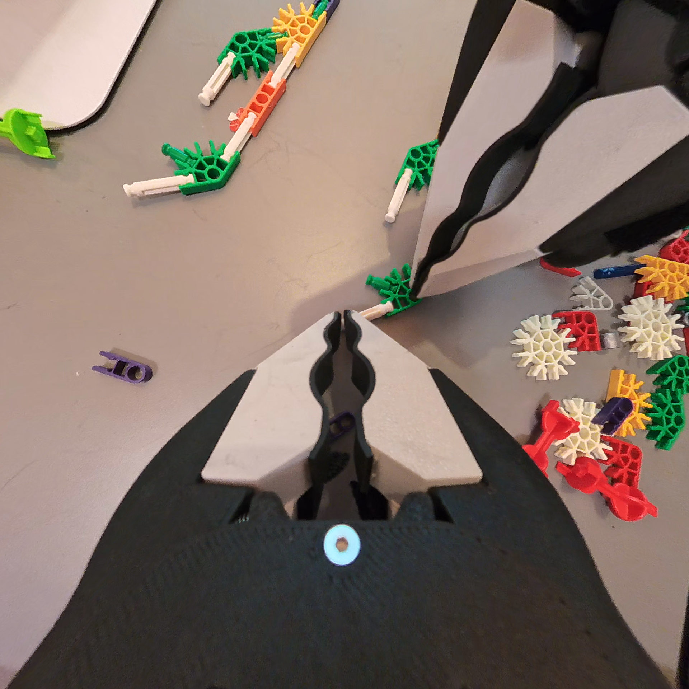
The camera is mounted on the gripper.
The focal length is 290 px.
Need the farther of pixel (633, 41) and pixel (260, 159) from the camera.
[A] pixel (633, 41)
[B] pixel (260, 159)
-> B
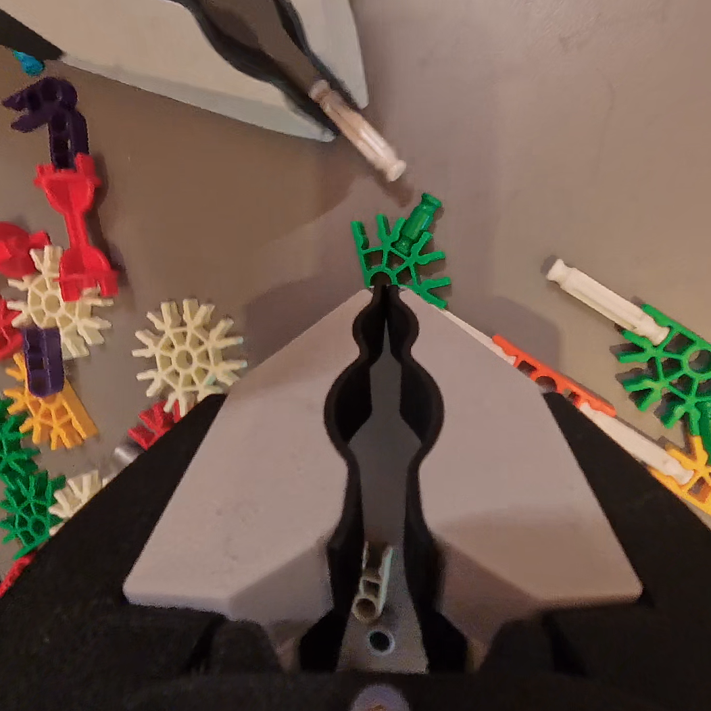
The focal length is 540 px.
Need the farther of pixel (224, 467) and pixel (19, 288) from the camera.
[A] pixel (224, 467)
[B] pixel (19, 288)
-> B
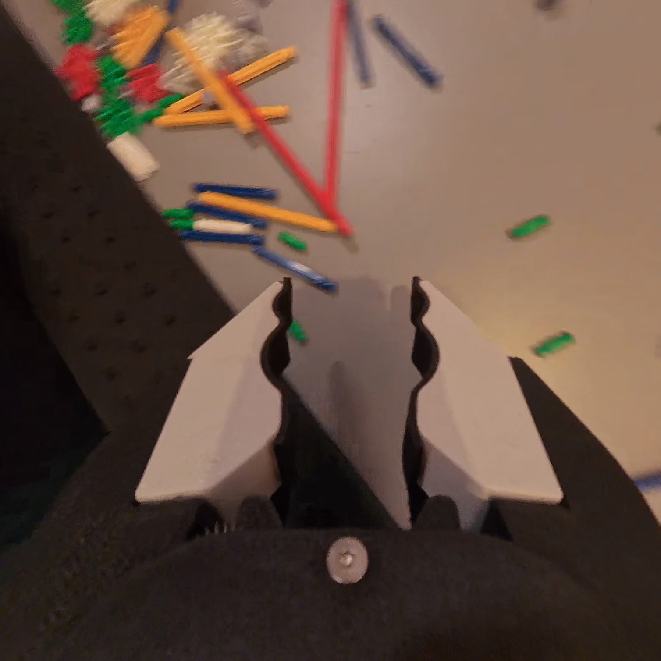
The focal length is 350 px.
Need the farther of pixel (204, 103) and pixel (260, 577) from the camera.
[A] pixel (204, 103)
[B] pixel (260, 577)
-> A
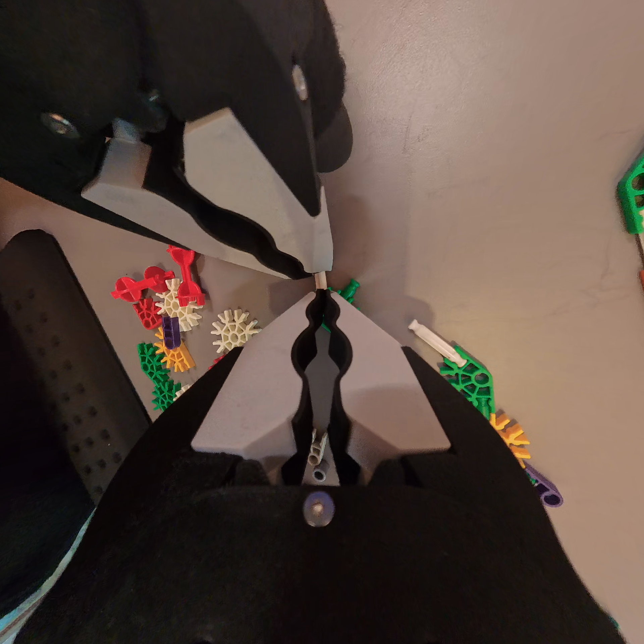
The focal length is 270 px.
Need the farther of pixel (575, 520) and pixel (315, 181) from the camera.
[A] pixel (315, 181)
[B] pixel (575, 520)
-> B
